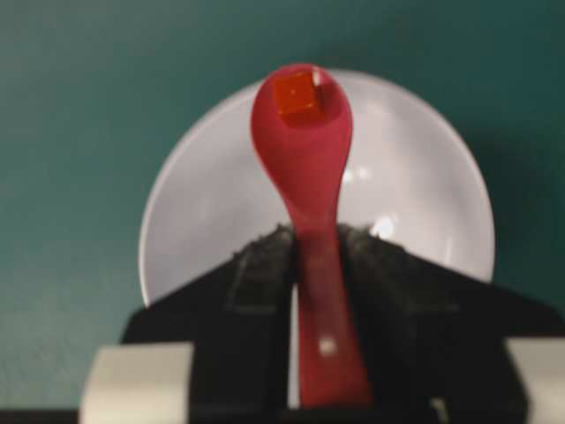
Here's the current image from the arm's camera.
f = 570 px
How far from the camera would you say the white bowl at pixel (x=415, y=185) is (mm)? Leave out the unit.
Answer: 271
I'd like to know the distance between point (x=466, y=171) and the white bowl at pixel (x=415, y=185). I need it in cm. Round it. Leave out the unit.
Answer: 4
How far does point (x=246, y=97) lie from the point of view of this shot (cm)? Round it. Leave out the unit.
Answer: 28
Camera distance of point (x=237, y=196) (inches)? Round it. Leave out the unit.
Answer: 12
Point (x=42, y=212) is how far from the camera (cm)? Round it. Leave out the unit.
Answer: 37
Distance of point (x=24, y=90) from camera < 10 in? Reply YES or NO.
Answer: NO
